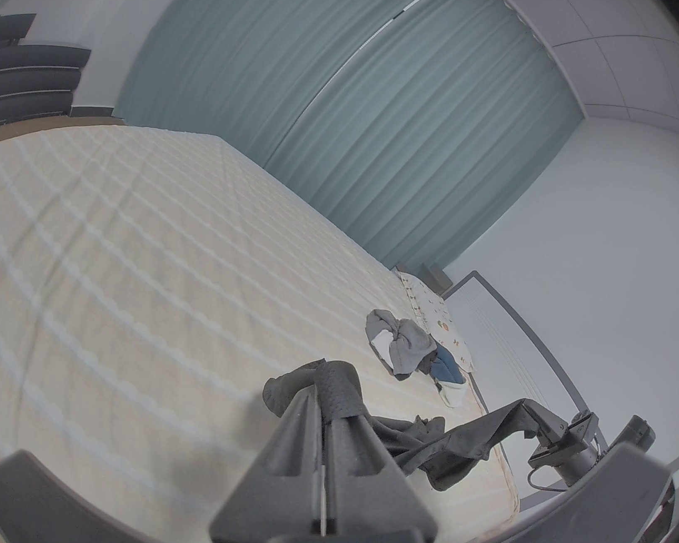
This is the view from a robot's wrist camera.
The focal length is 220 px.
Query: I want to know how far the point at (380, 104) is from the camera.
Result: 127 cm.
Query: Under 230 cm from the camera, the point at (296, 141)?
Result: Yes.
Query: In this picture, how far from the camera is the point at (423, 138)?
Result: 138 cm.
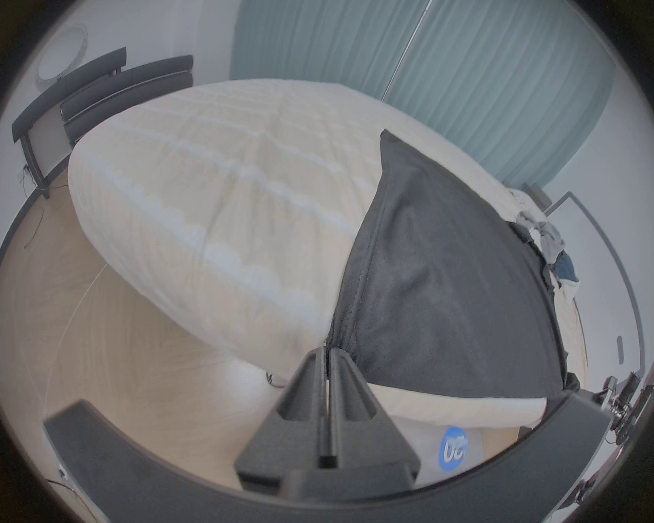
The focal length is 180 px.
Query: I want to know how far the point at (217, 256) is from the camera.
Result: 10 cm.
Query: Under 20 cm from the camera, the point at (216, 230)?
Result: Yes.
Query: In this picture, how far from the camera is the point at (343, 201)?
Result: 16 cm.
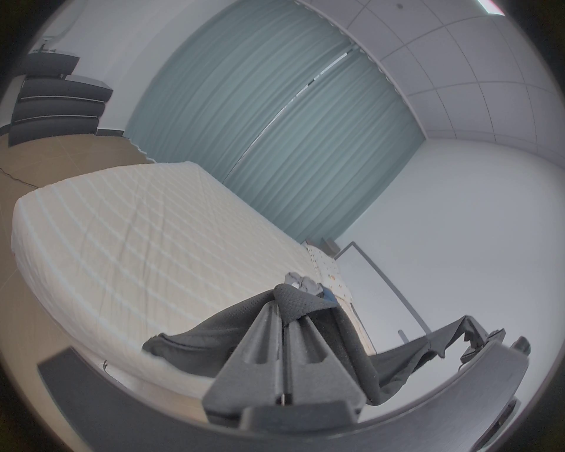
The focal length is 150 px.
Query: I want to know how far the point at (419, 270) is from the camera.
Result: 100 cm.
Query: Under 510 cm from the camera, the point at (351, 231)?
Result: Yes.
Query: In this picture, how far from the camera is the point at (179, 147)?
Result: 148 cm.
